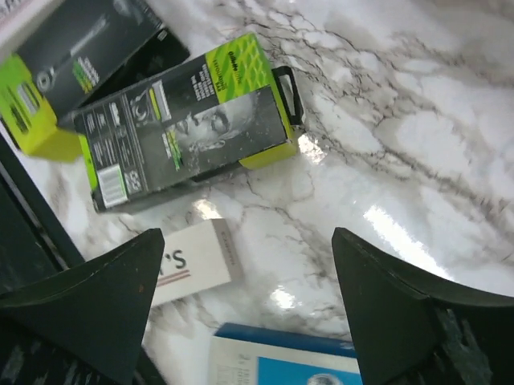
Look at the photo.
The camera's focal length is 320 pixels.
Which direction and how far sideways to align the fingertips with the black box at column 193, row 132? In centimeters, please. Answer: Something like 4.7 centimeters to the left.
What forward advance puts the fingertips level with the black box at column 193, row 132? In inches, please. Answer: About 4.8 inches along the axis.
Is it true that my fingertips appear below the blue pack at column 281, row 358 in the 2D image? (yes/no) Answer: No.
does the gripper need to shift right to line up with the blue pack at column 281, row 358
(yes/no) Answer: Yes.
